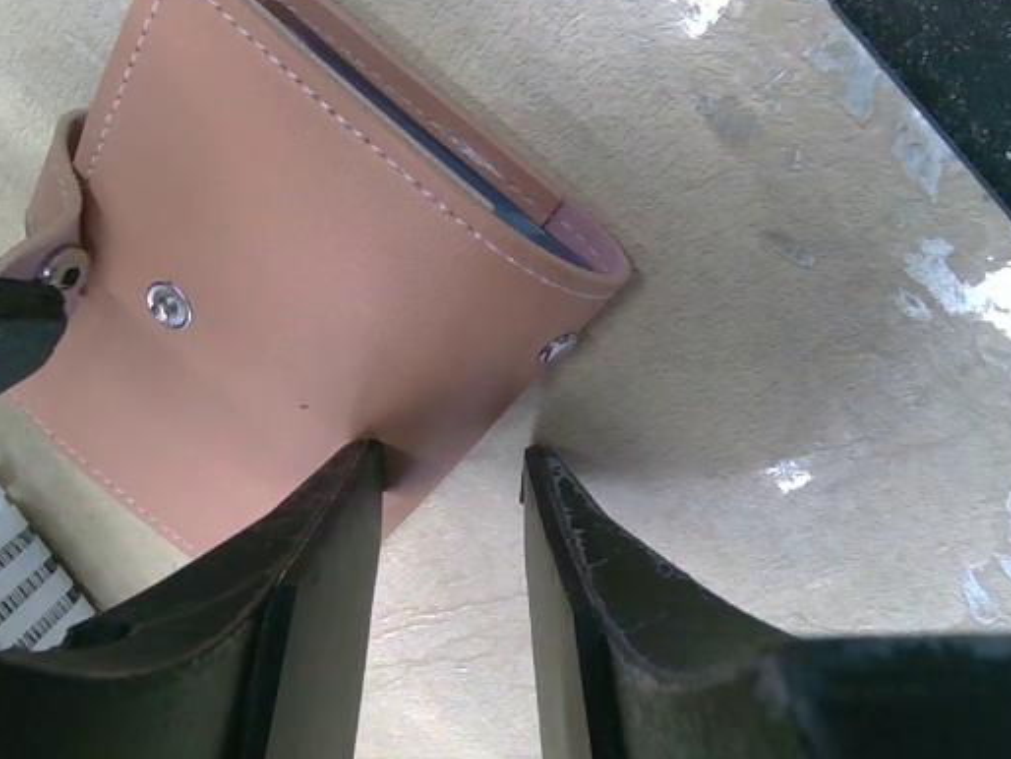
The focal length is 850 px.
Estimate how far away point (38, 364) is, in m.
0.134
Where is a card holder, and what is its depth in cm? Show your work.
Location: (323, 299)
Opposite edges: (64, 120), (468, 450)
Apparent size = sqrt((468 - 64)^2 + (450 - 120)^2) = 522 px
Real size: about 8.5 cm
Distance = focal length * real size / apparent size = 850 * 8.5 / 522 = 13.8 cm
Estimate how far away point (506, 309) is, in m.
0.121
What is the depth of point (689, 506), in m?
0.145
